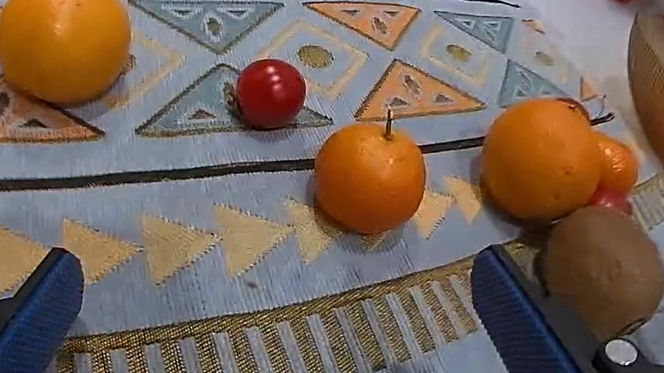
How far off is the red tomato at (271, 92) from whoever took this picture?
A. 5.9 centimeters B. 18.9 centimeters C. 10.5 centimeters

B

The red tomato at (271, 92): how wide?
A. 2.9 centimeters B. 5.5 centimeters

A

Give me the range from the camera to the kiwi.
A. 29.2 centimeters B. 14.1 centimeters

B

